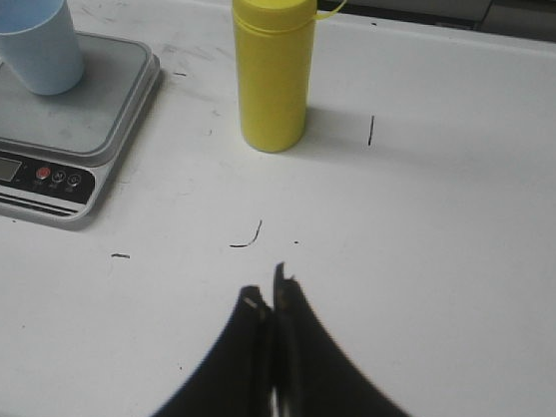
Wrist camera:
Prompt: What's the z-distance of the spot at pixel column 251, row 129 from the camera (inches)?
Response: Approximately 17.7 inches

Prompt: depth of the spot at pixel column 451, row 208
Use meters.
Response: Approximately 0.446 meters

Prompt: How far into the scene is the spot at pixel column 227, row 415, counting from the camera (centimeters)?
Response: Approximately 6.6 centimeters

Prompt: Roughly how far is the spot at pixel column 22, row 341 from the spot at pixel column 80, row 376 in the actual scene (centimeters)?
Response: Approximately 5.5 centimeters

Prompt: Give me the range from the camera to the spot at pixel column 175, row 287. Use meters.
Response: Approximately 0.399 meters

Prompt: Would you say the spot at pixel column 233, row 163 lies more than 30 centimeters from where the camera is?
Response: Yes

